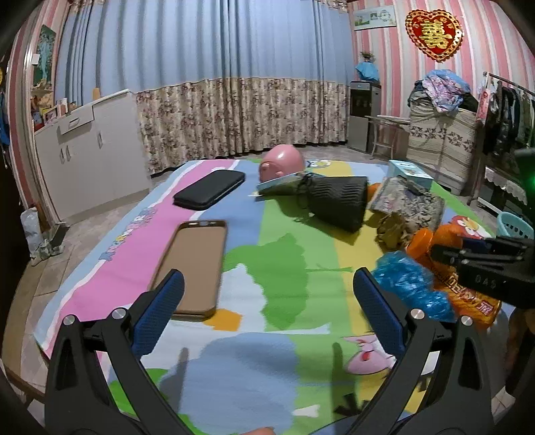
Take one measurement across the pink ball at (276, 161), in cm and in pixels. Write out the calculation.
Real span ≈ 8.8 cm
Edges: (258, 167), (302, 154)
Apparent span = √((302 - 258)² + (167 - 154)²) = 46 px
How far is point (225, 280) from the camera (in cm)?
20.0
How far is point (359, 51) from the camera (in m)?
2.19
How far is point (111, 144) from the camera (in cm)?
119.6
